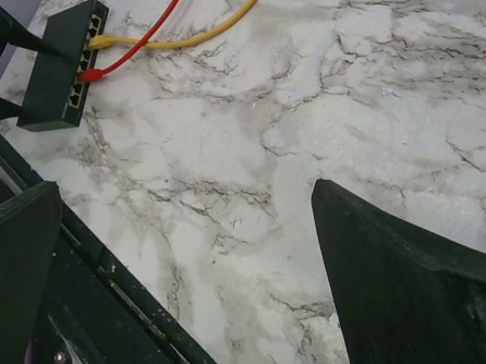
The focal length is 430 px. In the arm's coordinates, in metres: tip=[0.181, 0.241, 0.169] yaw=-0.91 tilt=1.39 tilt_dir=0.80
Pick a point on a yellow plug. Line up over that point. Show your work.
Yellow plug: at (101, 42)
Going straight down, the gripper lands at: (350, 257)
Gap right in the image ≈ -0.235 m
Gap up in the image ≈ 0.268 m
Image right, in the arm's axes = (cos(yaw), sin(yaw)) = (cos(-0.91), sin(-0.91)) = (0.614, -0.790)
Image up, in the arm's axes = (-sin(yaw), cos(yaw)) = (0.790, 0.614)
Move = gap right · image right + gap up · image up = -0.235 · (0.614, -0.790) + 0.268 · (0.790, 0.614) = (0.067, 0.350) m
Target = tip + move = (0.181, 0.241) + (0.067, 0.350) = (0.248, 0.591) m
Distance to move = √(0.067² + 0.350²) = 0.356 m
Lined up before the move (within 0.02 m)? 0.356 ≥ 0.02, so no
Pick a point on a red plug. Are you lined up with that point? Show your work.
Red plug: at (90, 75)
Going straight down, the gripper lands at: (350, 257)
Gap right in the image ≈ -0.249 m
Gap up in the image ≈ 0.227 m
Image right, in the arm's axes = (cos(yaw), sin(yaw)) = (cos(-0.91), sin(-0.91)) = (0.614, -0.790)
Image up, in the arm's axes = (-sin(yaw), cos(yaw)) = (0.790, 0.614)
Move = gap right · image right + gap up · image up = -0.249 · (0.614, -0.790) + 0.227 · (0.790, 0.614) = (0.026, 0.336) m
Target = tip + move = (0.181, 0.241) + (0.026, 0.336) = (0.207, 0.577) m
Distance to move = √(0.026² + 0.336²) = 0.337 m
Lined up (within 0.02 m)? 0.337 ≥ 0.02, so no
